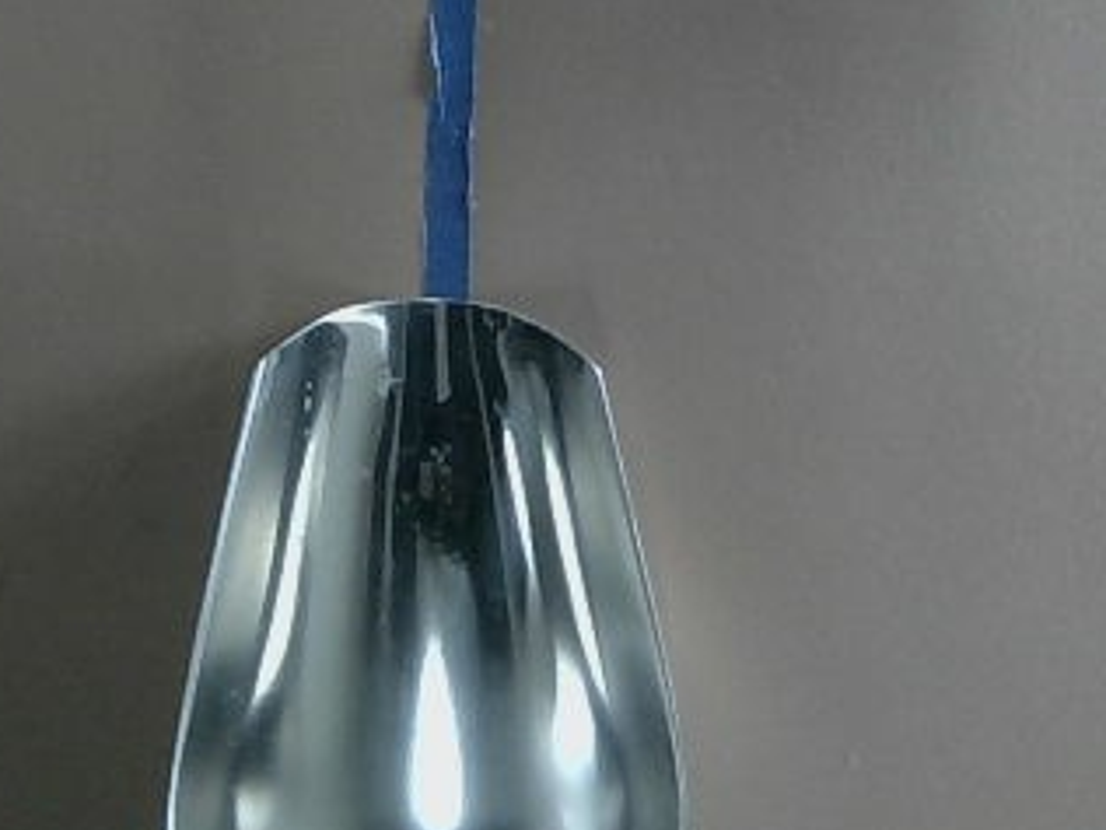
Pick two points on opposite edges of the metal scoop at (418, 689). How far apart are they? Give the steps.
Real span ≈ 9.3 cm
Edges: (187, 689), (666, 689)
Span in the image = 666 - 187 = 479 px
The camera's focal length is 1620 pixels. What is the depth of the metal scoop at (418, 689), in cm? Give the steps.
Distance from the camera = focal length · real span / span in the image = 1620 · 9.3 / 479 = 31.5 cm
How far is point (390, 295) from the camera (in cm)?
34.5
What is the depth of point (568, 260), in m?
0.34
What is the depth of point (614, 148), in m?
0.35
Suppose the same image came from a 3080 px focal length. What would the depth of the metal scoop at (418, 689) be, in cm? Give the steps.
Distance from the camera = focal length · real span / span in the image = 3080 · 9.3 / 479 = 59.8 cm
